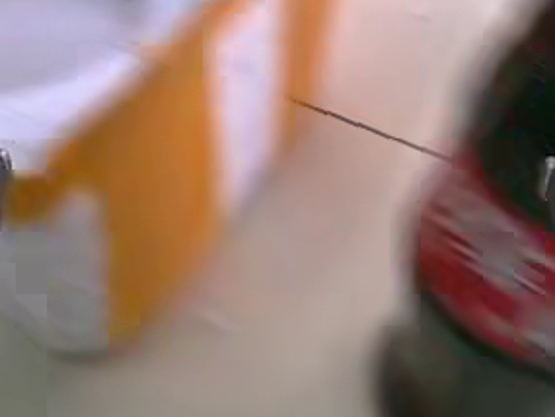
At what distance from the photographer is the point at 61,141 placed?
0.475ft

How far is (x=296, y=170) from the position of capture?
282 mm

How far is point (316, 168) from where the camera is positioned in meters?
0.283

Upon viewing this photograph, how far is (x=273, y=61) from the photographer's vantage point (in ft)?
0.771

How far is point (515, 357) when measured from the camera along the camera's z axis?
0.567ft

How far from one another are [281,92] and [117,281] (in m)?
0.090

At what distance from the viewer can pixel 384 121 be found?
298mm

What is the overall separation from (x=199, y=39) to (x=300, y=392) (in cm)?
11.1

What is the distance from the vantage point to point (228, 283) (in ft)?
0.829

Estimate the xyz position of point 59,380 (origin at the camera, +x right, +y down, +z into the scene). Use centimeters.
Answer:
(-6.5, 5.2, 22.8)

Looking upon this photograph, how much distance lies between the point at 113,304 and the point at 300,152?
0.349ft

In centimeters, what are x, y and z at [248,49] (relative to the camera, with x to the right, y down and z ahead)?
(-0.8, -4.4, 21.1)

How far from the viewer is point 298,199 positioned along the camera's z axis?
274 millimetres

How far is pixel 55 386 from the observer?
0.227 metres

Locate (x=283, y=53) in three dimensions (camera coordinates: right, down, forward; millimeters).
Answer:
(2, -49, 240)
